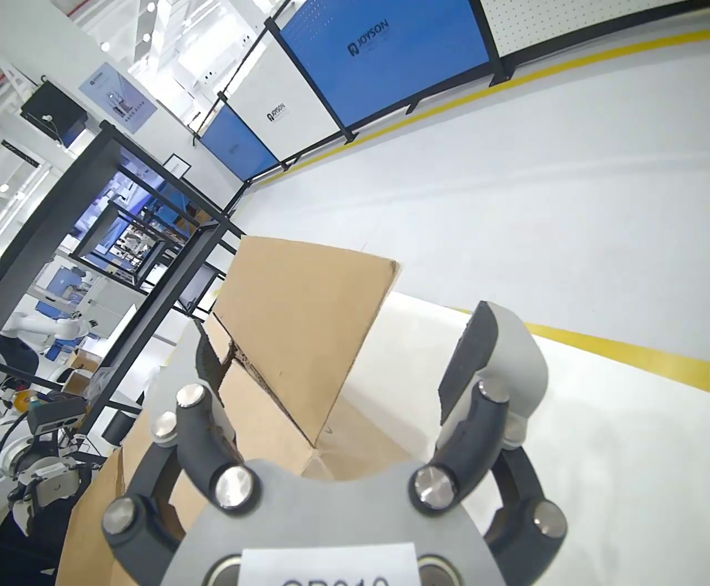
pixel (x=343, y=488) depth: 0.2 feet.
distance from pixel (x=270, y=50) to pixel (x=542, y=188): 8.0 feet.
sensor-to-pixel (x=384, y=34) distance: 5.6 feet.
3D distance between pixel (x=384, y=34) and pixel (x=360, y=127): 3.0 feet.
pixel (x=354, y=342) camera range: 0.5 feet.
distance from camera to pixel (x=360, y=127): 8.6 feet.
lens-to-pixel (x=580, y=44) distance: 4.4 feet.
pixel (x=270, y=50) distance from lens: 7.1 feet.
